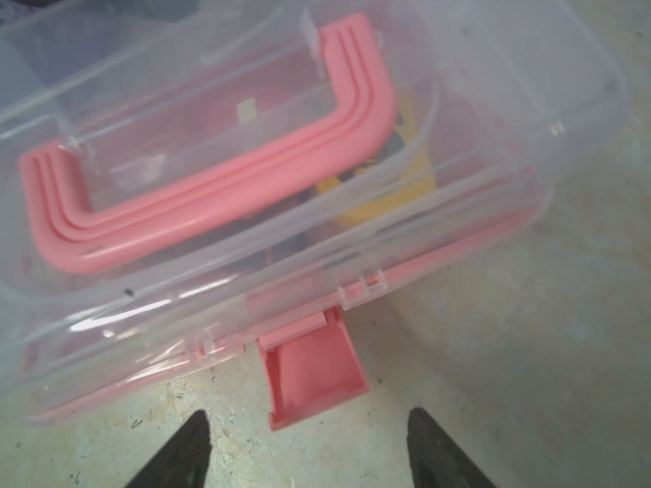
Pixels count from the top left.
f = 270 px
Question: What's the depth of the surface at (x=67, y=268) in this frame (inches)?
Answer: Depth: 2.9 inches.

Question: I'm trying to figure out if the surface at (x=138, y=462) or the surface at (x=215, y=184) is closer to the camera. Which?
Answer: The nearer one is the surface at (x=215, y=184).

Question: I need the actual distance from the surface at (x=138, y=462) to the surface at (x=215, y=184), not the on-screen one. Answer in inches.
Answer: approx 8.0 inches

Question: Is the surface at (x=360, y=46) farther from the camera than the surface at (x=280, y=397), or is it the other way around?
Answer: The surface at (x=280, y=397) is the farther one.

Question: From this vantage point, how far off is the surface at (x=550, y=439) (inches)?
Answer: Somewhere near 6.5 inches.

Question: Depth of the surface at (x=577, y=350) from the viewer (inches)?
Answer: It's about 6.9 inches away.

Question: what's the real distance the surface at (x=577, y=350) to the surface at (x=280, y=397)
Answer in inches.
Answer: Looks like 7.2 inches.

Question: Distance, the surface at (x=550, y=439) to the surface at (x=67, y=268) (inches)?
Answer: Approximately 9.7 inches.

